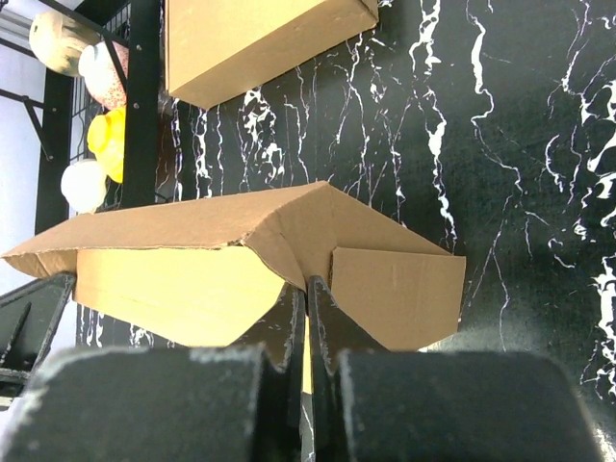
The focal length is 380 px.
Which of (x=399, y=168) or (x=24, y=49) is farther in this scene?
(x=24, y=49)

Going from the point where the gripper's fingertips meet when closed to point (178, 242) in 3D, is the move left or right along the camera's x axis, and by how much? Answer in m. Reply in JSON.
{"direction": "left", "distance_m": 0.048}

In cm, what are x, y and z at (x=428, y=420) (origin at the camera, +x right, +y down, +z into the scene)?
(1.0, 1.5, 3.1)

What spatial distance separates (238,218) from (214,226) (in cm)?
1.0

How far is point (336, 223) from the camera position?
0.157 meters

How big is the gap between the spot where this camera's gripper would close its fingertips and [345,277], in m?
0.020

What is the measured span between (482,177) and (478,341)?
4.94 inches

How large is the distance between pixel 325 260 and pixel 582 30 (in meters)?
0.256

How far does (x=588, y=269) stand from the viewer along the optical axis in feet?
0.808

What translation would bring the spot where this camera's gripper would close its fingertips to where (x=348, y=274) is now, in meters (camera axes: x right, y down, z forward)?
(0.018, -0.002, 0.015)

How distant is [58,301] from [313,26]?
328 mm

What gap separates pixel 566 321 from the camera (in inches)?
9.93

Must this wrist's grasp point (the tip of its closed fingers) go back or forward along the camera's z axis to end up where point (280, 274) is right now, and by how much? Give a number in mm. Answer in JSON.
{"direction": "back", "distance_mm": 22}

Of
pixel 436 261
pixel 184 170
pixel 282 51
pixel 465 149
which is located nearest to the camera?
pixel 436 261

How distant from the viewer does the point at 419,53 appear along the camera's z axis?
1.076ft

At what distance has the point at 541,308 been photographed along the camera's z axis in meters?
0.262

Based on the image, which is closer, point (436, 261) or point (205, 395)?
point (205, 395)

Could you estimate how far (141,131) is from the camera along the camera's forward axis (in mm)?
536

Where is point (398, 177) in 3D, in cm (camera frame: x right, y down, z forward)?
(7.7, -5.1, 33.3)

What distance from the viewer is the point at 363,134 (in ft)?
1.175

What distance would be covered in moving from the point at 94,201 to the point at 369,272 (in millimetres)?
593

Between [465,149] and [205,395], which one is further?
[465,149]

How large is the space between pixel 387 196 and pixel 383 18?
0.169m

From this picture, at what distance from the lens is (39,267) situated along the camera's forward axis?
11.71 inches

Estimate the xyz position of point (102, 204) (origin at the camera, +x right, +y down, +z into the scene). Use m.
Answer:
(-0.358, -0.052, 0.640)

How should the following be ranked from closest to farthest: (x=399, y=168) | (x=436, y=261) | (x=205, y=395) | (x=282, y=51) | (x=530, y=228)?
1. (x=205, y=395)
2. (x=436, y=261)
3. (x=530, y=228)
4. (x=399, y=168)
5. (x=282, y=51)

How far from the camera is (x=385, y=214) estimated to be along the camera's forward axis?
339 millimetres
